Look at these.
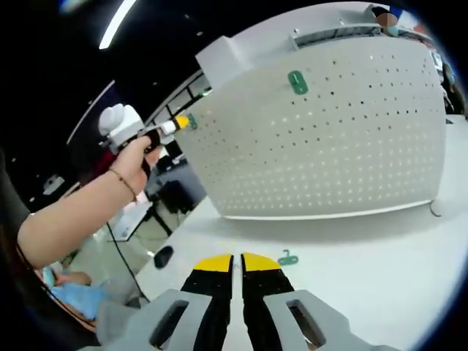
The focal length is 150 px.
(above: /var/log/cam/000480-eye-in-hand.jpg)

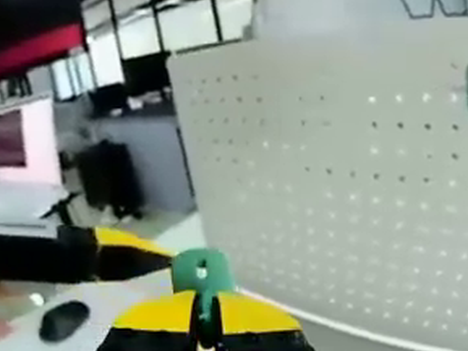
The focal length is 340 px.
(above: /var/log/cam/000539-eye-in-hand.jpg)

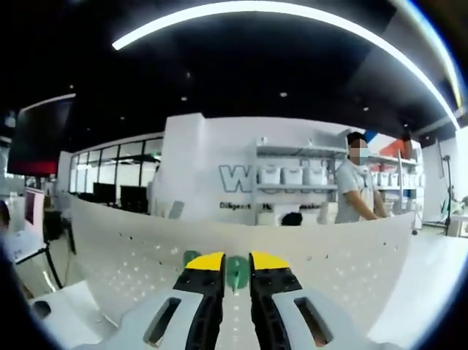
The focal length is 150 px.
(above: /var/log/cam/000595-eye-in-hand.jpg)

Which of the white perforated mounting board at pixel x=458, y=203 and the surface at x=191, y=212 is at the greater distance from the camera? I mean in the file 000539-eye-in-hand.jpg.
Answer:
surface at x=191, y=212
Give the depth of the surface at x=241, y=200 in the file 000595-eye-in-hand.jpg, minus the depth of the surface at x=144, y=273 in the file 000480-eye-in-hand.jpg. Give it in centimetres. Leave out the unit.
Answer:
220.5
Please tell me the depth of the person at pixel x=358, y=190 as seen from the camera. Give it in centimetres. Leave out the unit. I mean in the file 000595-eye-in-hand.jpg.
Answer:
99.2
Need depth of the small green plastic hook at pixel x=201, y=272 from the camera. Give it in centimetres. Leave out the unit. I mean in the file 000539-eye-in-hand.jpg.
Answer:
13.0
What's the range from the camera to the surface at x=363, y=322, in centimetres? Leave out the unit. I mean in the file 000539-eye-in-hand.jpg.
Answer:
39.4
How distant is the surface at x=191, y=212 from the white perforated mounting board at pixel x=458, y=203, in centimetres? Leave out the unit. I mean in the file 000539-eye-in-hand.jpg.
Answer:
233.8
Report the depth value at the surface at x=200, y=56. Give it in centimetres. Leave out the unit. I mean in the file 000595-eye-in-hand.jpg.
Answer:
137.4
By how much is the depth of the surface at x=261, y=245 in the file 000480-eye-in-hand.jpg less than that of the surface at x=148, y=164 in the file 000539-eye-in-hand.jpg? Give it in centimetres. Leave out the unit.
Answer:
221.8
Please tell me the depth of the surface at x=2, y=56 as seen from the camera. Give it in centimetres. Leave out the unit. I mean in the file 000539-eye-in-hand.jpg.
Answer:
59.0
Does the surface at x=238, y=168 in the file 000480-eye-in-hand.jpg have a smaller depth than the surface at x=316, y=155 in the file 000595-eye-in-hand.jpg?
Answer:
Yes.
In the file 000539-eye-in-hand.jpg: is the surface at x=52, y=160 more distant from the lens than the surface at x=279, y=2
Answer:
No.
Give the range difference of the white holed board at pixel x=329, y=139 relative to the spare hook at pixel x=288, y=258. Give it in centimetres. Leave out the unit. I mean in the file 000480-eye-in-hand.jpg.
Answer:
-3.8
